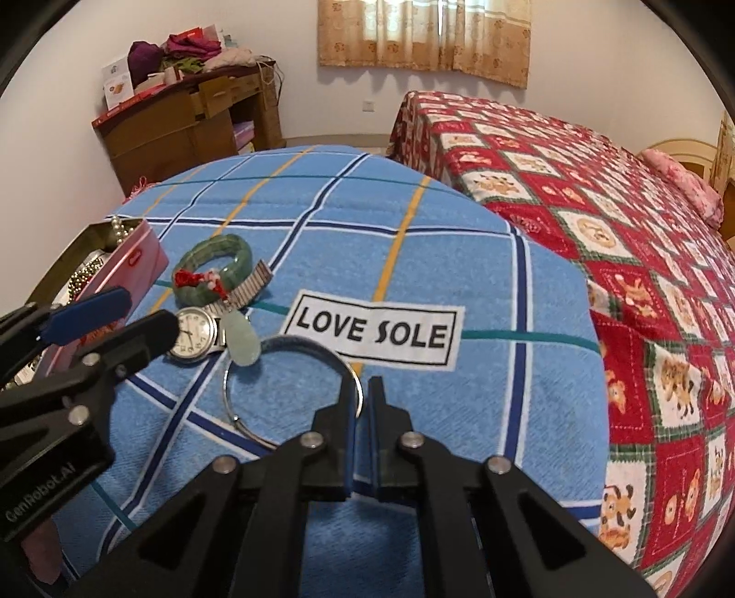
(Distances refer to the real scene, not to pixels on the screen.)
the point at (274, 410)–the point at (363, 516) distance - 6 cm
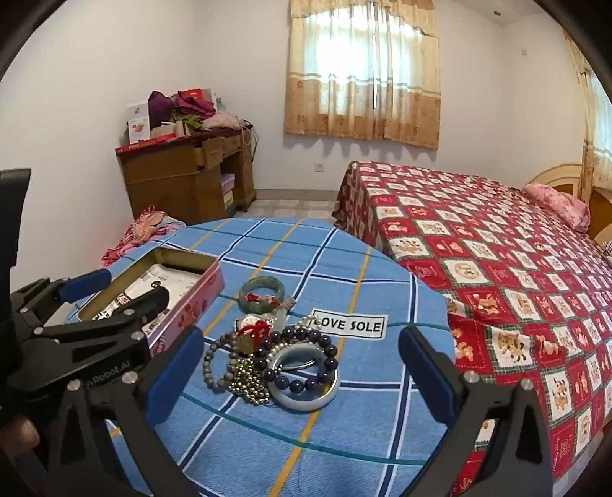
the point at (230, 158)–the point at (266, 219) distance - 157 cm
